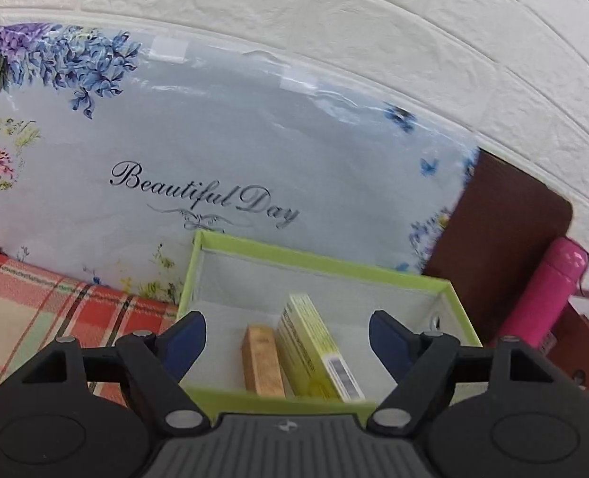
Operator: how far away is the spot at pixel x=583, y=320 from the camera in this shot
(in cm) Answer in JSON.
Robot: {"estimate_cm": 36.6}
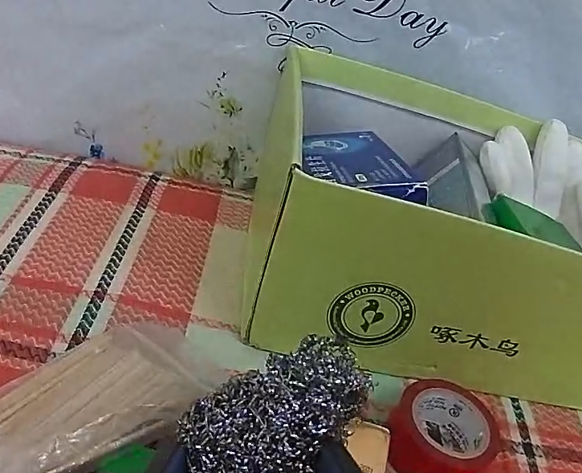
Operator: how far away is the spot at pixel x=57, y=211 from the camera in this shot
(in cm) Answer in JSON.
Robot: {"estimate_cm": 30.0}
